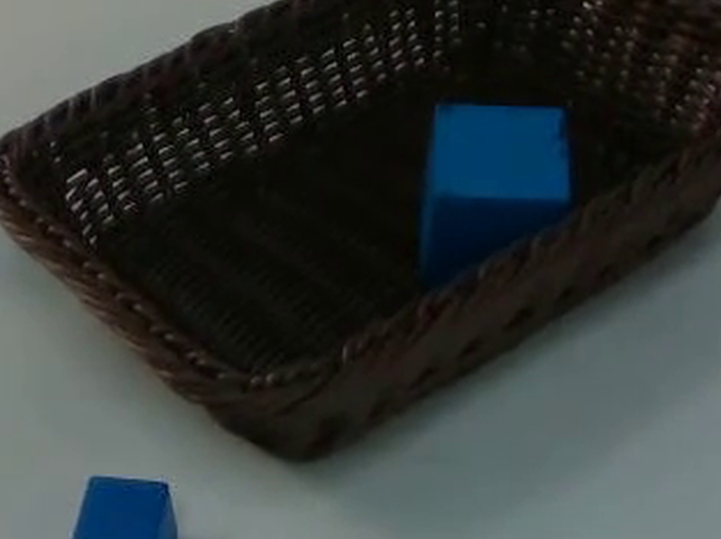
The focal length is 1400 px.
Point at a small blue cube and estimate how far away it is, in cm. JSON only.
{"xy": [498, 160], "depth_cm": 51.8}
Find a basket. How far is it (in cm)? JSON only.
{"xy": [222, 196], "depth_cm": 59.7}
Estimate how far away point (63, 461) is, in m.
0.52
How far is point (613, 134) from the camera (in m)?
0.62
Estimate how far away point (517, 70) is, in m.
0.64
